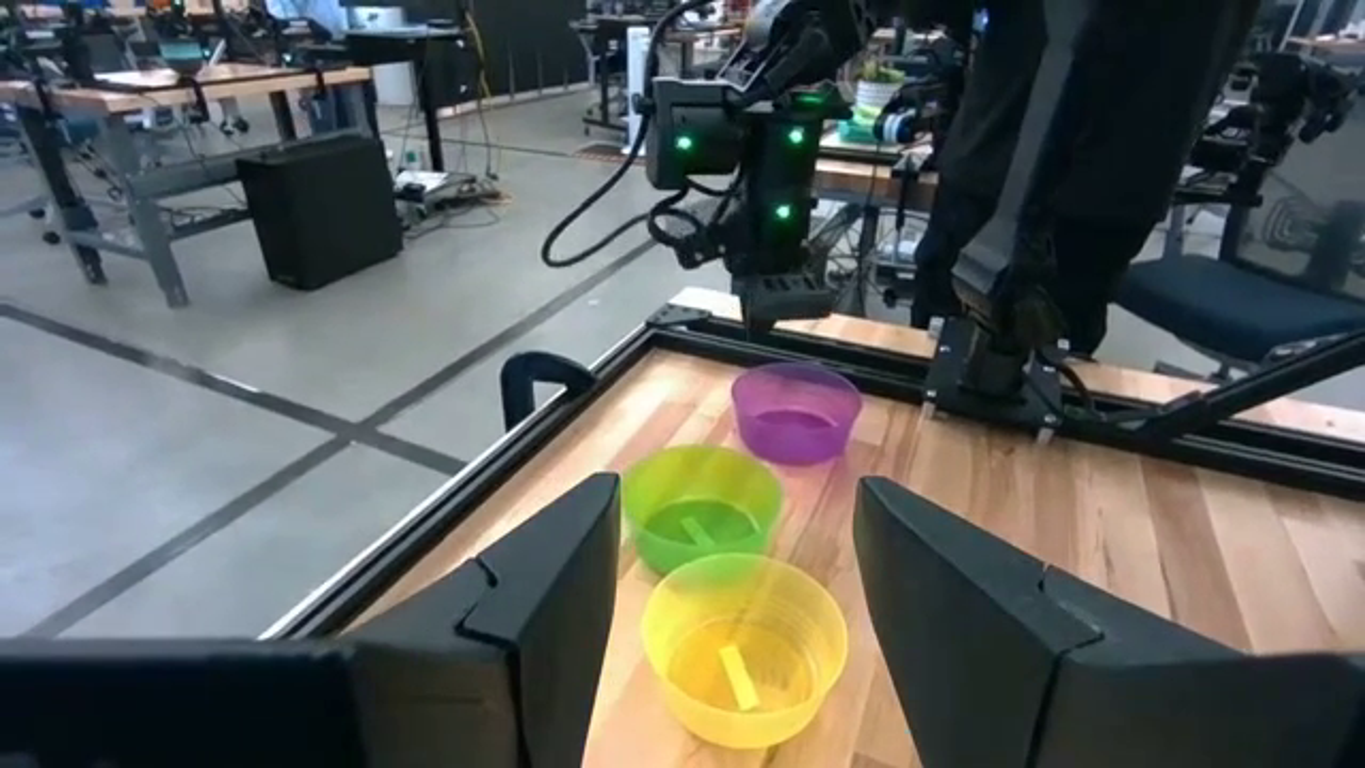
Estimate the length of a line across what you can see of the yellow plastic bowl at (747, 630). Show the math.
Actual size ≈ 11.4 cm
Edge pixels: (647, 651), (845, 651)
Size in pixels = 845 - 647 = 198 px
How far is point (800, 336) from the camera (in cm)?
78.5
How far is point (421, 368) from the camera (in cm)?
249.1
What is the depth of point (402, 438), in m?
2.112
